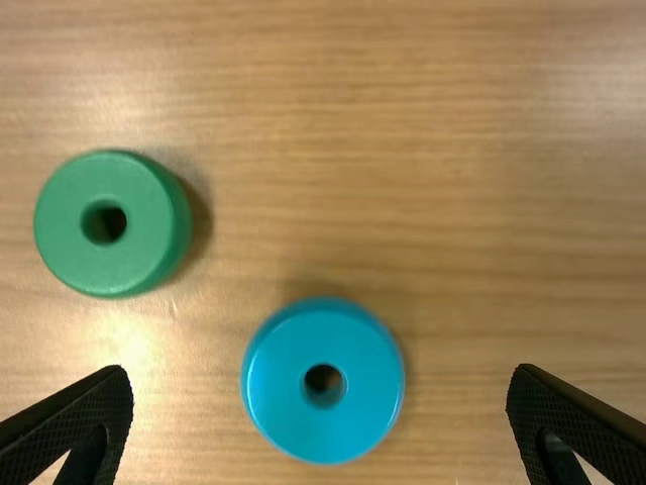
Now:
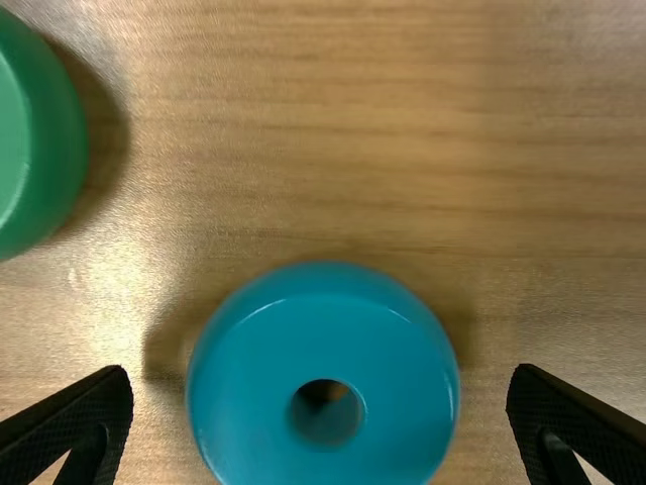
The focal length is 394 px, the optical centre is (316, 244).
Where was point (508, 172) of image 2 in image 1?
[432, 245]
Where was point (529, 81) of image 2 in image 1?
[439, 194]
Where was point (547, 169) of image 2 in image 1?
[455, 243]
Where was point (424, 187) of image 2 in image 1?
[382, 254]
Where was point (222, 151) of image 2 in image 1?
[265, 234]
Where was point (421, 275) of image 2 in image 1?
[383, 307]
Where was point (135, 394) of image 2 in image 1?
[205, 385]
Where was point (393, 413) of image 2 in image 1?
[363, 385]
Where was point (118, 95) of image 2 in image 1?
[209, 204]
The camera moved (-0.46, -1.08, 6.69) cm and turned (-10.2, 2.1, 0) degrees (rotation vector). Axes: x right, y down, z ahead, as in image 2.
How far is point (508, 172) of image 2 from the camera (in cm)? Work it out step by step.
In image 1: (432, 245)
Lens distortion: small
With the camera's turn undone = (432, 245) rotated by (10.2, -2.1, 0) degrees = (418, 174)
Disparity in x = 418 - 508 = -90 px
Pixels from centre = 418 - 316 = 102 px
Depth = (focal length · move right - pixels from centre · move ahead) / disparity = (394 · (-0.46) - 102 · 6.69) / (-90) = (-181.24 - 682.38) / (-90) = -863.62 / (-90) = 9.6 cm
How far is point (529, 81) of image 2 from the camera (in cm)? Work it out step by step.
In image 1: (439, 194)
Lens distortion: small
With the camera's turn undone = (439, 194) rotated by (10.2, -2.1, 0) degrees = (428, 121)
Disparity in x = 428 - 529 = -101 px
Pixels from centre = 428 - 316 = 112 px
Depth = (focal length · move right - pixels from centre · move ahead) / disparity = (394 · (-0.46) - 112 · 6.69) / (-101) = (-181.24 - 749.28) / (-101) = -930.52 / (-101) = 9.2 cm
